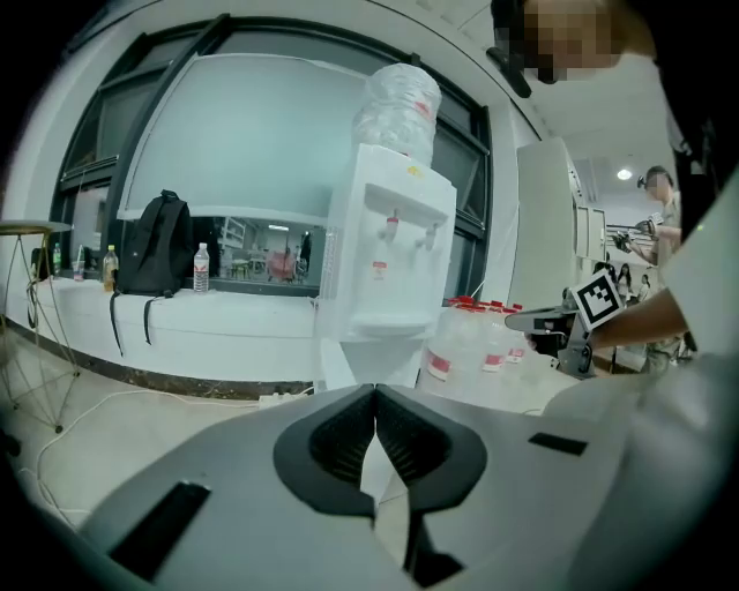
> What's the z-distance of the point at <216, 350> from the camera (centimeters)? Number only.
48.6
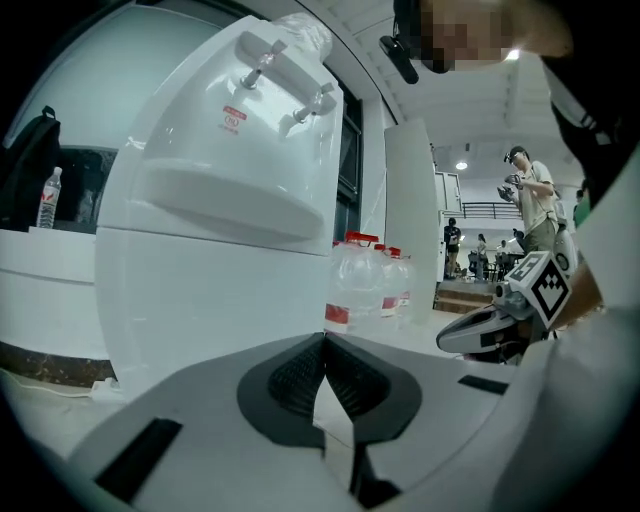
> What's the z-distance of the point at <384, 183> from the camera (centimeters)? Number only.
123.7
